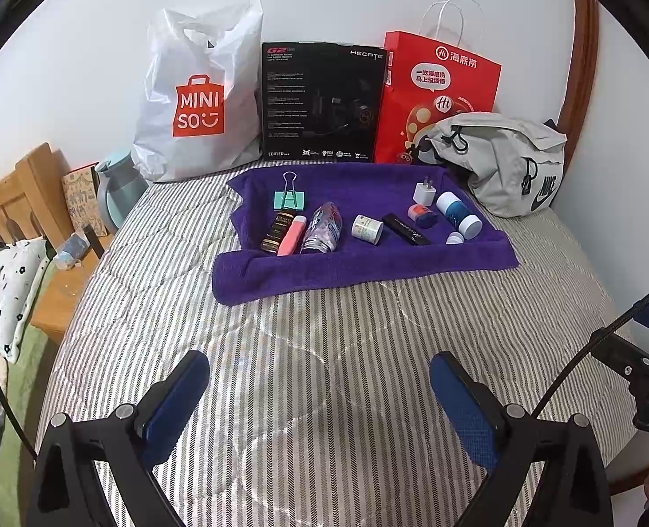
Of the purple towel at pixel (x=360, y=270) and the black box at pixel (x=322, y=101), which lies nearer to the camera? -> The purple towel
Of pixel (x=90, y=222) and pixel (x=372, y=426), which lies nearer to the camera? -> Pixel (x=372, y=426)
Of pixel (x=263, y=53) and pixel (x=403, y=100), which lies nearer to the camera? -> Pixel (x=263, y=53)
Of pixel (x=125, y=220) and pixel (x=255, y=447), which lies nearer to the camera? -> Pixel (x=255, y=447)
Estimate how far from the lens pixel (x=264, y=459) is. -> 16.3 cm
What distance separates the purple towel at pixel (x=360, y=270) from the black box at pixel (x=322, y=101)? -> 32.2 cm
